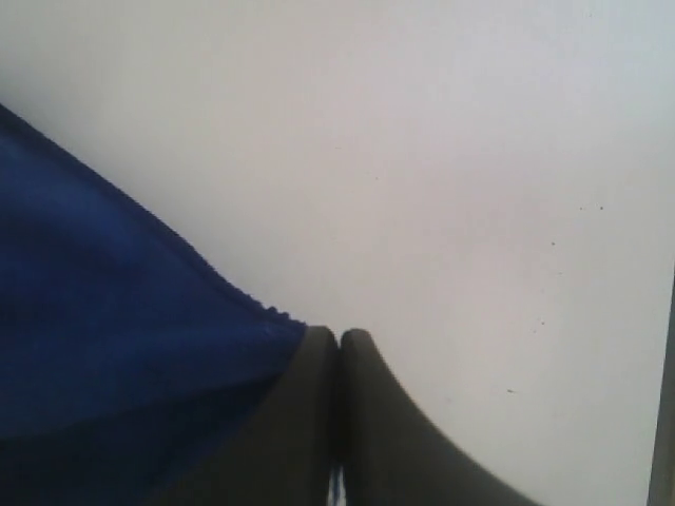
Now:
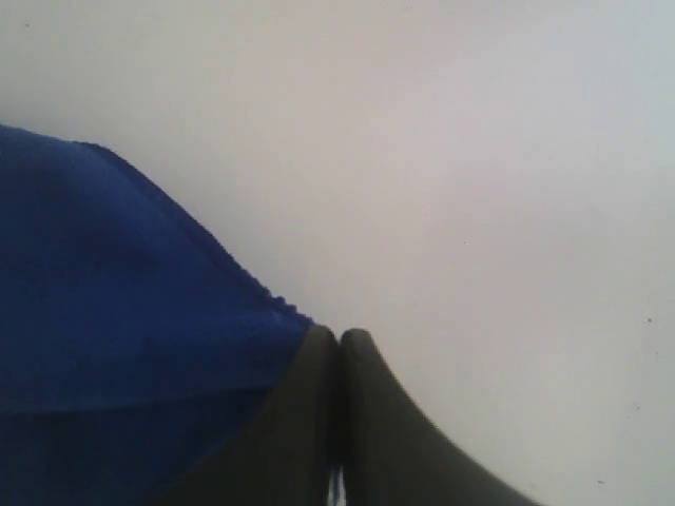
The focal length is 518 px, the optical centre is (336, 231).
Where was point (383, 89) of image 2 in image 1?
[288, 26]
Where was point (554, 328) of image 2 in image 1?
[465, 254]
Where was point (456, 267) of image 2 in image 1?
[369, 201]
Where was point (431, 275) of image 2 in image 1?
[346, 210]
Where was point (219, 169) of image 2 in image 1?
[120, 111]
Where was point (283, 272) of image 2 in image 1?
[195, 213]
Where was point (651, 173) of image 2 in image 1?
[554, 105]
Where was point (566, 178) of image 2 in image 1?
[473, 112]
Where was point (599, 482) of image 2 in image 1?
[510, 392]
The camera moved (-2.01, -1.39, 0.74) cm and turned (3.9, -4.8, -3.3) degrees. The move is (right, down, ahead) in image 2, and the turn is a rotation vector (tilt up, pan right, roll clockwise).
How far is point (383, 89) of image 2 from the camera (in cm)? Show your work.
Match in image 1: (288, 26)
Lens distortion: small
Corrected for the turn = (288, 26) rotated by (-3.9, 4.8, 3.3) degrees = (343, 65)
Parallax in x = 343 − 383 = -40 px
Pixels from centre = 343 − 336 = 7 px
Depth = (focal length × move right − pixels from centre × move ahead) / parallax = (518 × (-2.01) − 7 × 0.74) / (-40) = (-1041.18 − 5.18) / (-40) = -1046.36 / (-40) = 26.2 cm
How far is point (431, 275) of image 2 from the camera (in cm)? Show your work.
Match in image 1: (346, 210)
Lens distortion: small
Corrected for the turn = (346, 210) rotated by (-3.9, 4.8, 3.3) degrees = (390, 247)
Parallax in x = 390 − 431 = -41 px
Pixels from centre = 390 − 336 = 54 px
Depth = (focal length × move right − pixels from centre × move ahead) / parallax = (518 × (-2.01) − 54 × 0.74) / (-41) = (-1041.18 − 39.96) / (-41) = -1081.14 / (-41) = 26.4 cm
